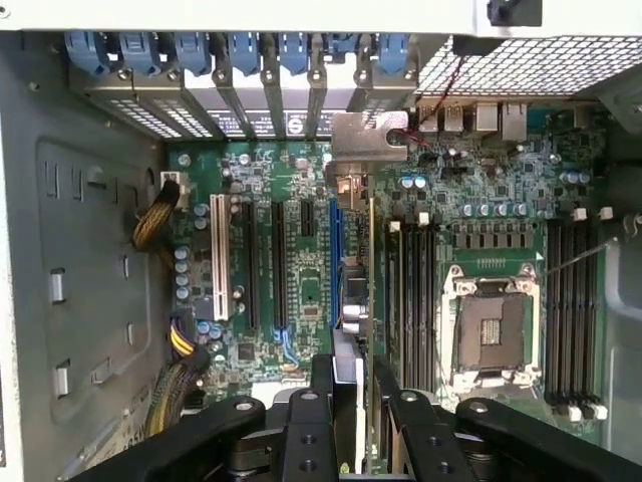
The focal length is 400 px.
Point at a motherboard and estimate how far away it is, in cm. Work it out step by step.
Location: (273, 275)
Edge pixels: (174, 272), (600, 282)
Apparent span = sqrt((600 - 174)^2 + (282 - 272)^2) = 426 px
Actual span: about 31.3 cm
Distance from the camera = focal length * actual span / apparent span = 400 * 31.3 / 426 = 29.4 cm
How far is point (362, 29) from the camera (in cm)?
13.0
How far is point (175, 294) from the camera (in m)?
0.281
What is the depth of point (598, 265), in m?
0.298
